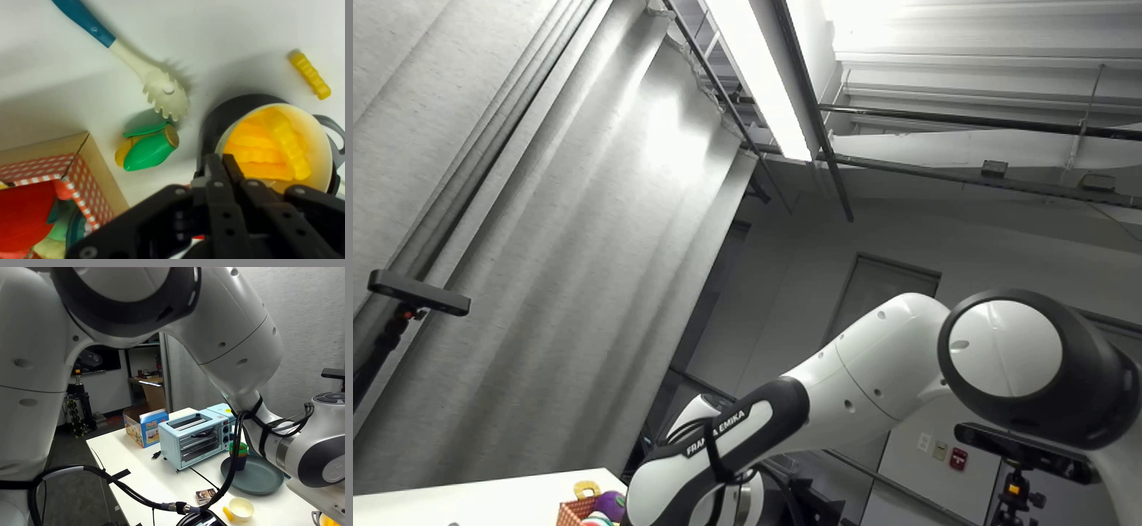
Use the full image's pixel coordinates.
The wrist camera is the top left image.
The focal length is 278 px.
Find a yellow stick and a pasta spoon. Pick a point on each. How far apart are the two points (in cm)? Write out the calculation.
Yellow stick: at (310, 75), depth: about 25.5 cm
Pasta spoon: at (165, 89), depth: about 27.2 cm
Gap in the image plane: about 13.2 cm
Depth gap = 27.2 - 25.5 = 1.7 cm
Straight-line distance = sqrt(gap in the image plane^2 + depth gap^2) = sqrt(13.2^2 + 1.7^2) = 13.3 cm
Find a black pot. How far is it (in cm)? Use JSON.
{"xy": [222, 120], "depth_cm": 25.8}
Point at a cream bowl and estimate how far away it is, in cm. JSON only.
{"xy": [320, 157], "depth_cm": 18.5}
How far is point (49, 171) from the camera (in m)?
0.24
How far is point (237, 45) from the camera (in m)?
0.26
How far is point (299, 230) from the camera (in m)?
0.09
